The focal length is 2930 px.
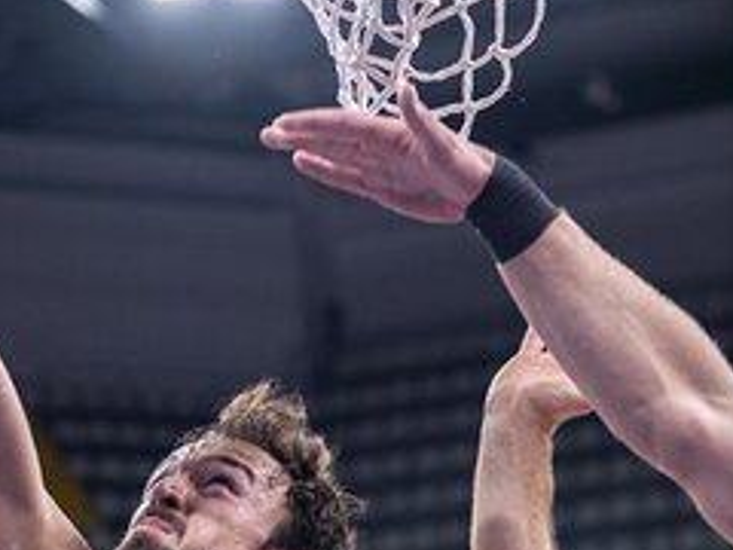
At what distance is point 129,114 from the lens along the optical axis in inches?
808

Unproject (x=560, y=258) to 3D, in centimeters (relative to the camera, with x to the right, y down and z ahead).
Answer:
(22, -2, 335)

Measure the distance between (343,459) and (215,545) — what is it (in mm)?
14563

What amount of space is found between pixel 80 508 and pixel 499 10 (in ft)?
44.4

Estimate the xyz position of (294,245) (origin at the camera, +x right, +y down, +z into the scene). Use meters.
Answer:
(-0.50, -0.20, 20.29)

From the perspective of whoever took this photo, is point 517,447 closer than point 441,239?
Yes

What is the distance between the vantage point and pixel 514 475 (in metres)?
4.13

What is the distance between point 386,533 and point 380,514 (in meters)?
0.18

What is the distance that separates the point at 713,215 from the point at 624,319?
647 inches

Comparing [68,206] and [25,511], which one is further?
[68,206]

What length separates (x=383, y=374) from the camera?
1962 cm

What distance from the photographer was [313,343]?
65.7 ft

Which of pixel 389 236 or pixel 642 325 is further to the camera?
pixel 389 236

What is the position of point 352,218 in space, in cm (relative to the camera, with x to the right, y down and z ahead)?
(-10, -39, 2039)

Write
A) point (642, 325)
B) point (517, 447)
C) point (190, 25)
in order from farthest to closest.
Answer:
point (190, 25) > point (517, 447) > point (642, 325)

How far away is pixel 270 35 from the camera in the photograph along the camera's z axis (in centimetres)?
1848

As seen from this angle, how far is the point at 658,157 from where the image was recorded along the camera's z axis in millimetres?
19877

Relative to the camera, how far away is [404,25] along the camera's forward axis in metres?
4.53

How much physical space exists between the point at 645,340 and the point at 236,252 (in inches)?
667

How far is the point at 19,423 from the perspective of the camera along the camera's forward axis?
459 cm

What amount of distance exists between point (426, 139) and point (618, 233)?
1645cm

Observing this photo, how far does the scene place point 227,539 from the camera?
14.5ft

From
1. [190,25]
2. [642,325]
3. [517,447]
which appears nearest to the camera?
[642,325]
